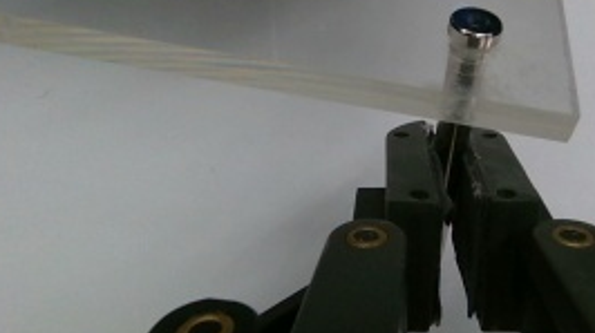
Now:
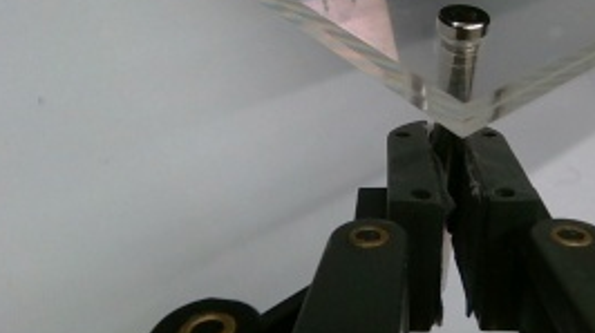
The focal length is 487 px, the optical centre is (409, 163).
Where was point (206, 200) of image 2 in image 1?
[165, 119]
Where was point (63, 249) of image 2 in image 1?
out of view
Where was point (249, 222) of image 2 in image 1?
[218, 138]
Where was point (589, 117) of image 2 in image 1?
out of view
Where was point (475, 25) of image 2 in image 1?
moved
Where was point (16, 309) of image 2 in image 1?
out of view
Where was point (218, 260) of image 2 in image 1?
[182, 185]
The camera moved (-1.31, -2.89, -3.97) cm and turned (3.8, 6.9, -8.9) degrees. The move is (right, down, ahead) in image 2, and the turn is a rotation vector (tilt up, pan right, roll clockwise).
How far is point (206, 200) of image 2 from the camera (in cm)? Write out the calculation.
Same point in image 1: (165, 119)
Lens distortion: small
Without the rotation = (165, 119) rotated by (-3.8, -6.9, 8.9) degrees = (97, 105)
Parallax in x = 97 - 206 = -109 px
Pixels from centre = 97 - 409 = -312 px
Depth = (focal length · move right - pixels from centre · move ahead) / parallax = (487 · (-1.31) - (-312) · (-3.97)) / (-109) = (-637.97 - 1238.64) / (-109) = -1876.61 / (-109) = 17.2 cm
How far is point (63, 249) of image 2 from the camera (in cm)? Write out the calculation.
Same point in image 1: out of view, so can't triangulate
Estimated depth ≈ 15.0 cm
